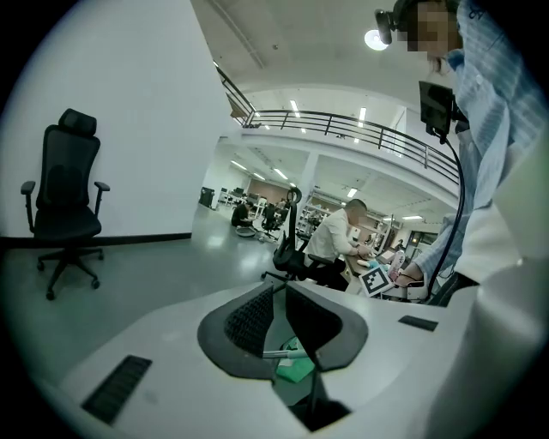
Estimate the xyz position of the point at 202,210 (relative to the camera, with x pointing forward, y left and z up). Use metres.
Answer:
(3.768, 2.324, 0.258)

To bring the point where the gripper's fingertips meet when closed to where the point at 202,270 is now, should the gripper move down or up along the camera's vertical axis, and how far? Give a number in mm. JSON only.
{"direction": "down", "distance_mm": 527}

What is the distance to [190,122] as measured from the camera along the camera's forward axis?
3.700 feet

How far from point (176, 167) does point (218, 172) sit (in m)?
3.755

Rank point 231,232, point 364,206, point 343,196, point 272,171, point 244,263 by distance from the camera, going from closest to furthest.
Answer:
point 364,206 → point 244,263 → point 231,232 → point 343,196 → point 272,171

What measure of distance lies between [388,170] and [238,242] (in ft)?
11.827

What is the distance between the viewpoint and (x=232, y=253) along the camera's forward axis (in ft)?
6.327

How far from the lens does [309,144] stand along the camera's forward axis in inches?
113.37

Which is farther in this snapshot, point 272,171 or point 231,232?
point 272,171

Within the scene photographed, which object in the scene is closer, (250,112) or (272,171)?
(250,112)

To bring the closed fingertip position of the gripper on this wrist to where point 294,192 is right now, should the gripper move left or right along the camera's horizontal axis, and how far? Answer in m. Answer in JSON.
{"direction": "right", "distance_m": 0.176}

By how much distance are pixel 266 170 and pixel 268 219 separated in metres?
1.997

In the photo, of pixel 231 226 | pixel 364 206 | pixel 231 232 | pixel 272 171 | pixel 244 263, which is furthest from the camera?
pixel 272 171

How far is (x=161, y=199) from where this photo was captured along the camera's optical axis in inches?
48.53

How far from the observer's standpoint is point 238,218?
324.3 centimetres

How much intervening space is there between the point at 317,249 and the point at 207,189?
4593 millimetres

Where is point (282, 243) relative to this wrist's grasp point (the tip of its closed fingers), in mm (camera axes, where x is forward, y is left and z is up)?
(1204, -57, -208)

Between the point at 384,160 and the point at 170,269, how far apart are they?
4.144 metres

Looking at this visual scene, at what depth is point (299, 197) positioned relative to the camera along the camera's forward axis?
1156 millimetres

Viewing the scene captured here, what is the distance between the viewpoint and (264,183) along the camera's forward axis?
5.052m

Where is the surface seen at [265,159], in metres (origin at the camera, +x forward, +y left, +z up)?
(4.482, 0.398, 2.190)

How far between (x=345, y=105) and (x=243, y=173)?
4734 mm

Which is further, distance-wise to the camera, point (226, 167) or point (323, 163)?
point (226, 167)

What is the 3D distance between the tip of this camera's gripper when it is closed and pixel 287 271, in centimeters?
120.6

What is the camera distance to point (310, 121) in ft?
9.695

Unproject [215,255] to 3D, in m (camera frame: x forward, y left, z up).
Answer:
(1.698, 0.858, -0.518)

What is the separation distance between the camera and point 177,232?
1.573 metres
